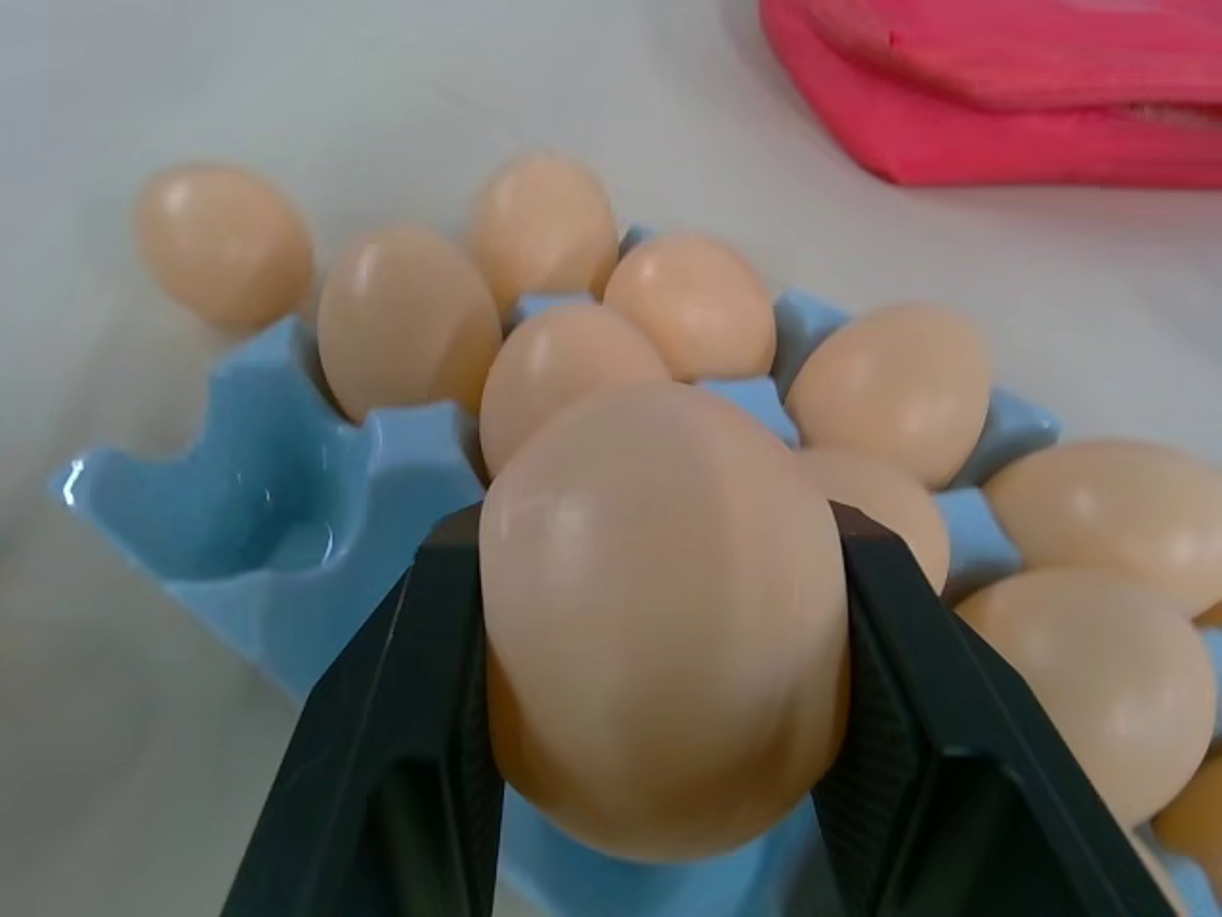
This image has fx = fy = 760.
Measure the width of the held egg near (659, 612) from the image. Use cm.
3.2 centimetres
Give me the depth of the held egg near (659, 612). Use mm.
63 millimetres
